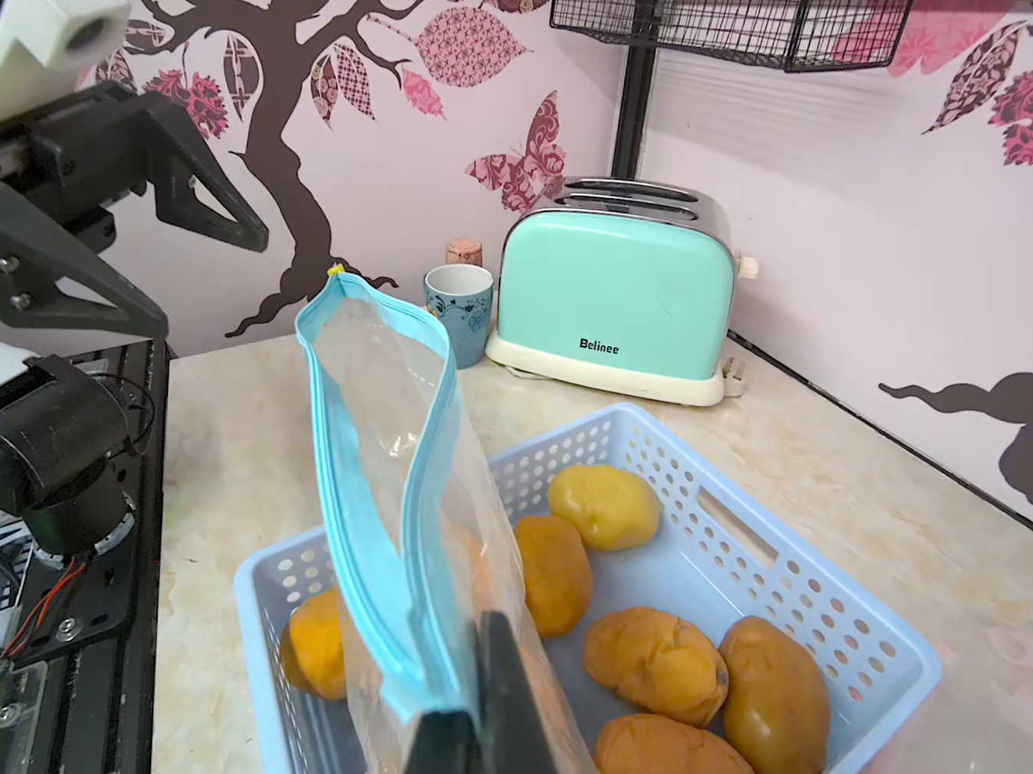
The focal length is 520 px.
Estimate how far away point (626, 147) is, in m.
0.841
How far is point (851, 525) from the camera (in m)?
0.465
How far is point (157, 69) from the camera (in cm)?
57.4
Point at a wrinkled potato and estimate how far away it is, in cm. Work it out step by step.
Pixel: (774, 715)
Edges: (725, 706), (828, 700)
Apparent size = √((828 − 725)² + (706 − 700)²) = 103 px
Real size ≈ 6.0 cm
Depth = focal length × real size / apparent size = 520 × 6.0 / 103 = 30.3 cm
